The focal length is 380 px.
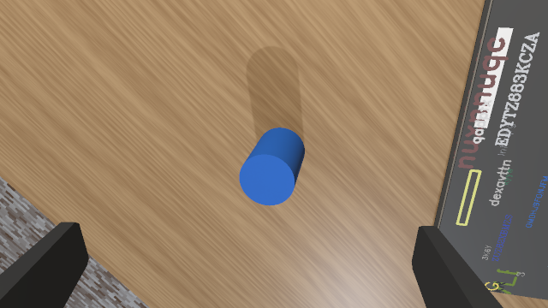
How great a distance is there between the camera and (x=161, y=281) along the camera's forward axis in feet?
0.86

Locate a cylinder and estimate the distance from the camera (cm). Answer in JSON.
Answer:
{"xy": [272, 167], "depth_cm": 17.1}

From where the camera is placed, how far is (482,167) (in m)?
0.18

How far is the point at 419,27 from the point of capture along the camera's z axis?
0.563 feet

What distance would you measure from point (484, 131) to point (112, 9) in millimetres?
190

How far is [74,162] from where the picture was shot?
0.24 metres

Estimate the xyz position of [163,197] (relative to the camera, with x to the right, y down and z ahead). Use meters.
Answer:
(-0.068, 0.027, 0.235)

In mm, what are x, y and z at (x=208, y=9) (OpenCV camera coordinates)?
(-32, -71, 187)

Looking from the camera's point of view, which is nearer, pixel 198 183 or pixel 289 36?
pixel 289 36

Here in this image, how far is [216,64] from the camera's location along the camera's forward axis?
19.7 cm

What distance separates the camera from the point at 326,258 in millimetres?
229

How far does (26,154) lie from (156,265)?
109 millimetres

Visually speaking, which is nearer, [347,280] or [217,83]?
[217,83]

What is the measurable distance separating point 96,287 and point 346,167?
130.4 centimetres

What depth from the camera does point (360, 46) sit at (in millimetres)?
180

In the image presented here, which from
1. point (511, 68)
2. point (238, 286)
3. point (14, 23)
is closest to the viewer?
point (511, 68)

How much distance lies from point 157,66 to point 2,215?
1.32 m

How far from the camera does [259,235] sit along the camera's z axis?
0.23 meters
